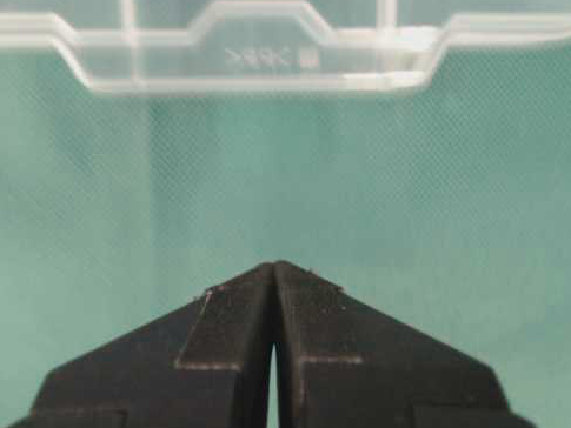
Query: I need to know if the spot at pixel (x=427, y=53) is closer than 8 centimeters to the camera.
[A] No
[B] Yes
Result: A
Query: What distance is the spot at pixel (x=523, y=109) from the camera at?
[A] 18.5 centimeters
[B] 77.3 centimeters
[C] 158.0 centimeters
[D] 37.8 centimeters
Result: A
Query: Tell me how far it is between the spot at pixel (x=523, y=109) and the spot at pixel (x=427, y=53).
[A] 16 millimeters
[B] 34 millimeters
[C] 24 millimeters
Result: B
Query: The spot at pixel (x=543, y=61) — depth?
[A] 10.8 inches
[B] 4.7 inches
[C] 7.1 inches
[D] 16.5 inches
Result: C
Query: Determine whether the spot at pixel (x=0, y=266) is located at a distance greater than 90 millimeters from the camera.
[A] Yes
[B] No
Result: A
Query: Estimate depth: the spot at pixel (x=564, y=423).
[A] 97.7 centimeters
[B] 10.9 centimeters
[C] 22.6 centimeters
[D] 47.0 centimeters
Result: C
